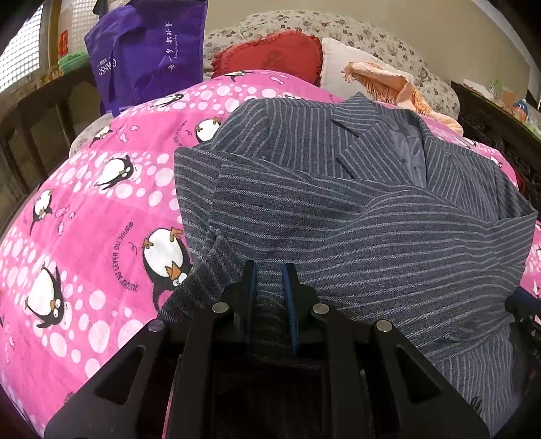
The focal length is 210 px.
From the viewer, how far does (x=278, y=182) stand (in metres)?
0.134

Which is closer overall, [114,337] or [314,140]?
[114,337]

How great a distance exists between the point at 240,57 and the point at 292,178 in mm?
719

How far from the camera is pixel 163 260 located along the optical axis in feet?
0.402

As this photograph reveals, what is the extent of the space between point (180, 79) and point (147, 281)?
1.736ft

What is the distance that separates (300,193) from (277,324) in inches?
3.21

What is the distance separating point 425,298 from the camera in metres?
0.103

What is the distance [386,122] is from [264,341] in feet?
0.871

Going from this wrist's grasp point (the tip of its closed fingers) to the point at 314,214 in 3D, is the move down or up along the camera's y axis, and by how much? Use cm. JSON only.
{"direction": "up", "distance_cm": 4.0}

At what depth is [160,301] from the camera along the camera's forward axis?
0.107 meters

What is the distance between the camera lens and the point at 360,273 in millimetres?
117

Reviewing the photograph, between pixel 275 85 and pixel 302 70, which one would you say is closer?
pixel 275 85

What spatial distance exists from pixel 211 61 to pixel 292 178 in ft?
2.882

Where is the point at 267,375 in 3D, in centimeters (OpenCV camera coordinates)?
(0.0, 7.6, 8.3)

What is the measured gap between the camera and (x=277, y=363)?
0.086 meters

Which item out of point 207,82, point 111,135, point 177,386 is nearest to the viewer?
point 177,386

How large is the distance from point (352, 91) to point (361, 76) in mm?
71

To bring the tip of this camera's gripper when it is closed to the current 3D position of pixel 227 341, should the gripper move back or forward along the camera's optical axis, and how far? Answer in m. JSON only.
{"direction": "back", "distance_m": 0.066}

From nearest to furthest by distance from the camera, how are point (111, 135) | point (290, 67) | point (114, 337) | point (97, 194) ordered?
1. point (114, 337)
2. point (97, 194)
3. point (111, 135)
4. point (290, 67)

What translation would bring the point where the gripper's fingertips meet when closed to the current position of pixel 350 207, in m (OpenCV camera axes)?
(0.061, -0.045, 0.016)

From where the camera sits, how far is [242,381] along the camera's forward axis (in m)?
0.080

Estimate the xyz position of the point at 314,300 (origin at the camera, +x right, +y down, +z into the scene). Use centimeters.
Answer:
(2.1, 3.5, 8.7)

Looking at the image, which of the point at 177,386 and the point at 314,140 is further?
the point at 314,140

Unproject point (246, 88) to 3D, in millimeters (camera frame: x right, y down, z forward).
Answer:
(-29, -172, 231)

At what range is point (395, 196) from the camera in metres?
0.149

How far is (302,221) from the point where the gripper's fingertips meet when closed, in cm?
4.1

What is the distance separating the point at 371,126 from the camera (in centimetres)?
19.2
